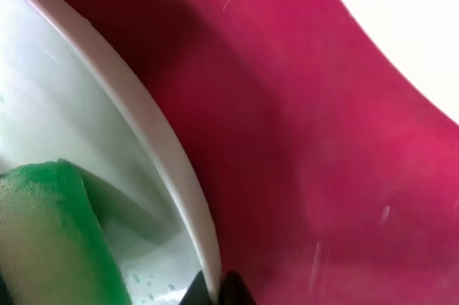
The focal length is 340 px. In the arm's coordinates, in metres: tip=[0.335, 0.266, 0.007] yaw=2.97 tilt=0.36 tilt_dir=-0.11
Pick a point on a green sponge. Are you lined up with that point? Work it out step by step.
Green sponge: pixel (42, 266)
Where the gripper would land: (233, 254)
Offset right in the picture ≈ -0.042 m
Offset up in the picture ≈ 0.009 m, ignoring height (the point only appears below the landing spot because of the viewpoint)
Picture right, in the arm's axes = (cos(yaw), sin(yaw)) = (cos(2.97), sin(2.97)) = (-0.985, 0.171)
Picture up, in the arm's axes = (-sin(yaw), cos(yaw)) = (-0.171, -0.985)
Move = offset right × picture right + offset up × picture up = -0.042 × (-0.985, 0.171) + 0.009 × (-0.171, -0.985) = (0.040, -0.016) m
Target = tip + move = (0.335, 0.266) + (0.040, -0.016) = (0.375, 0.250) m
Distance to move = √(0.040² + (-0.016)²) = 0.043 m
Lined up (within 0.02 m)? 0.043 ≥ 0.02, so no
